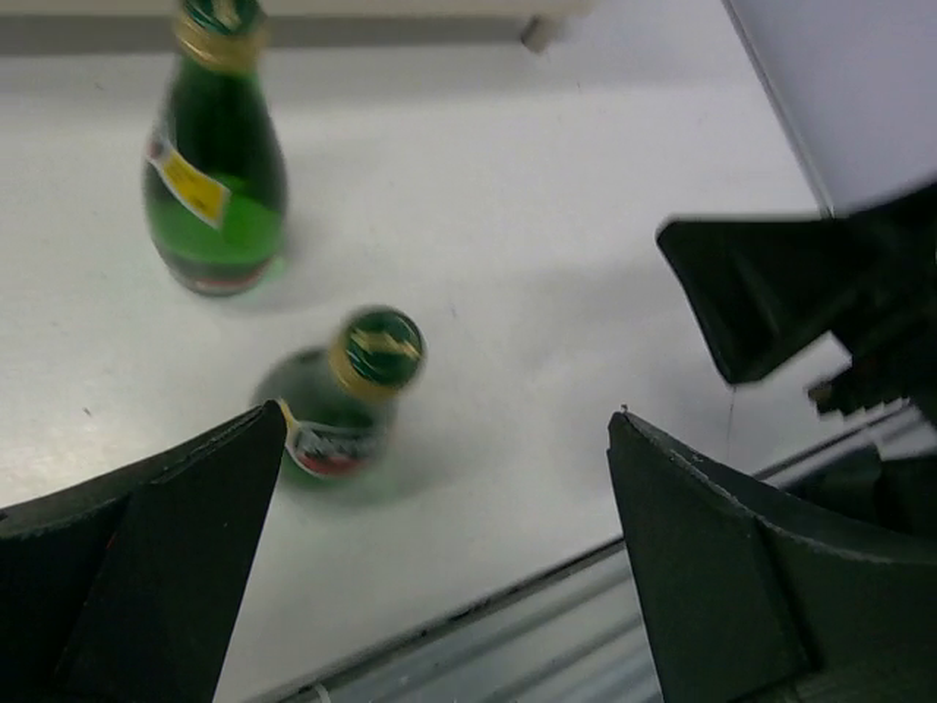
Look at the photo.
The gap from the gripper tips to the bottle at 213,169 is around 16.0cm.
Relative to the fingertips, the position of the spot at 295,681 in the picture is lower.
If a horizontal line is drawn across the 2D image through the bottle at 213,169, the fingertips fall below it.
